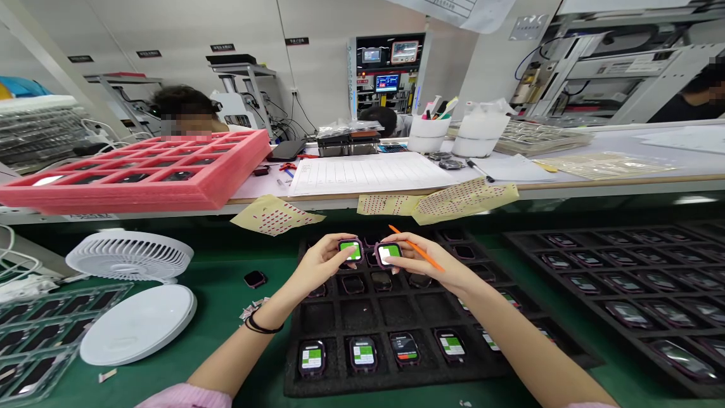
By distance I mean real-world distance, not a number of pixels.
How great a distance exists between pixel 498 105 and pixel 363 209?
37.0cm

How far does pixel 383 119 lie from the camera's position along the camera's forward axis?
94.0 cm

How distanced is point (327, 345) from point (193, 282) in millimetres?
352

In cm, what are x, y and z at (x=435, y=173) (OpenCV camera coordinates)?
(14.4, -8.0, 42.8)

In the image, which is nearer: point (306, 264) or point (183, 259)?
point (306, 264)

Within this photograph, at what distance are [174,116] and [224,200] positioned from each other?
0.992 m

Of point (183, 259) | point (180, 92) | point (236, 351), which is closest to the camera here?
point (236, 351)

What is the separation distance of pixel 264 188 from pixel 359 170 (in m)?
0.203

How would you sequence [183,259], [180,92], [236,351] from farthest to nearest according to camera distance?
[180,92] → [183,259] → [236,351]

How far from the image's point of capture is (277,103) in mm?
2734

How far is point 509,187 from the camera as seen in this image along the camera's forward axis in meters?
0.390

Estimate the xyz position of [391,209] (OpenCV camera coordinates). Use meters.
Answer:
(0.056, 0.016, 0.406)

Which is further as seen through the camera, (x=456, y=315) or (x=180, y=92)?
(x=180, y=92)

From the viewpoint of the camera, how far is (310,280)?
0.817 feet

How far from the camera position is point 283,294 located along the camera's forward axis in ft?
0.785

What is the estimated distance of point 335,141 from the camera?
1.735 ft

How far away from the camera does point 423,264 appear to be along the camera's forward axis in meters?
0.267

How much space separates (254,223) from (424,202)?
0.345m

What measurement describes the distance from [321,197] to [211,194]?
0.569 ft

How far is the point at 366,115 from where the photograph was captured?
0.955 m

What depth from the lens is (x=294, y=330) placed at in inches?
12.18

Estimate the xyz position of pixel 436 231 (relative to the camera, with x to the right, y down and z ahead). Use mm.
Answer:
(190, 95, 554)

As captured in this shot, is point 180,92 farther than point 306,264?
Yes
